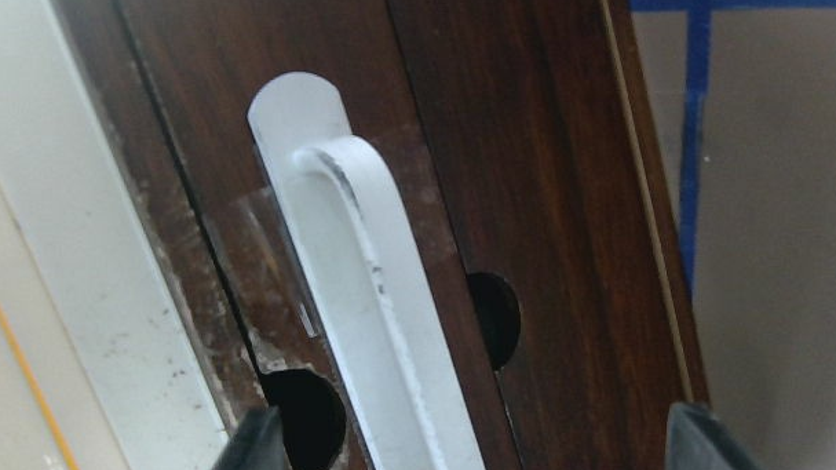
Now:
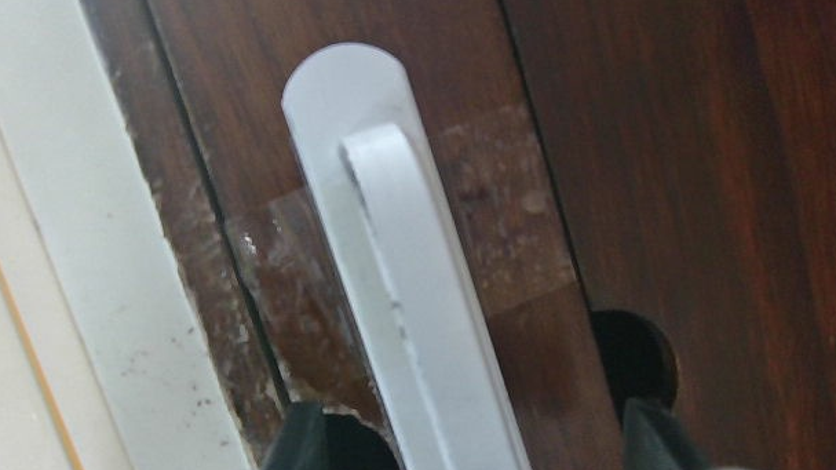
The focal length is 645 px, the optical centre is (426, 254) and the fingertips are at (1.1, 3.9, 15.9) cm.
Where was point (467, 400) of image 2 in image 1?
[427, 333]
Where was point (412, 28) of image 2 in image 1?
[339, 62]
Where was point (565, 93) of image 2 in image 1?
[444, 115]
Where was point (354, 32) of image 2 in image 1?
[298, 63]
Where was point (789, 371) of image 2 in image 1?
[584, 307]
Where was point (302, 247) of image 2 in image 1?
[265, 235]
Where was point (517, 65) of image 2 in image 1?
[411, 93]
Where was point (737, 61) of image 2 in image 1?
[545, 95]
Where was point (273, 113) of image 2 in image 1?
[238, 126]
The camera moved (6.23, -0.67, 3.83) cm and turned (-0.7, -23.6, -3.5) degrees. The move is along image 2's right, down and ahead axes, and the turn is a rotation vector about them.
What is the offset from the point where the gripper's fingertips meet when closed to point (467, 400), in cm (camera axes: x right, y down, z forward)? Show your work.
In image 1: (427, 333)
Lens distortion: small
Corrected for the turn = (427, 333) rotated by (0.7, 23.6, 3.5) degrees = (703, 340)
Parallax in x = 703 - 467 = 236 px
Pixels from centre = 703 - 426 = 277 px
Depth = (focal length · move right - pixels from centre · move ahead) / parallax = (645 · 6.23 - 277 · 3.83) / 236 = (4018.35 - 1060.91) / 236 = 2957.44 / 236 = 12.5 cm
Right of the camera = (x - centre x) · depth / focal length = (467 - 426) · 12.5 / 645 = 0.8 cm
Down from the camera = (y - centre y) · depth / focal length = (400 - 254) · 12.5 / 645 = 2.8 cm
From the fingertips = (right, down, depth) - fingertips = (0.8, 2.8, 12.5) - (1.1, 3.9, 15.9) = (-0.3, -1.1, -3.4) cm
If I closed now, would that point be between the fingertips? maybe
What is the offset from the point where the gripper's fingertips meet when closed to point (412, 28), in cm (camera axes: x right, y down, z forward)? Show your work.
In image 1: (339, 62)
Lens distortion: small
Corrected for the turn = (339, 62) rotated by (0.7, 23.6, 3.5) degrees = (623, 50)
Parallax in x = 623 - 412 = 211 px
Pixels from centre = 623 - 426 = 197 px
Depth = (focal length · move right - pixels from centre · move ahead) / parallax = (645 · 6.23 - 197 · 3.83) / 211 = (4018.35 - 754.51) / 211 = 3263.84 / 211 = 15.5 cm
Right of the camera = (x - centre x) · depth / focal length = (412 - 426) · 15.5 / 645 = -0.3 cm
Down from the camera = (y - centre y) · depth / focal length = (28 - 254) · 15.5 / 645 = -5.4 cm
From the fingertips = (right, down, depth) - fingertips = (-0.3, -5.4, 15.5) - (1.1, 3.9, 15.9) = (-1.4, -9.3, -0.4) cm
If I closed now, would that point be between the fingertips? no
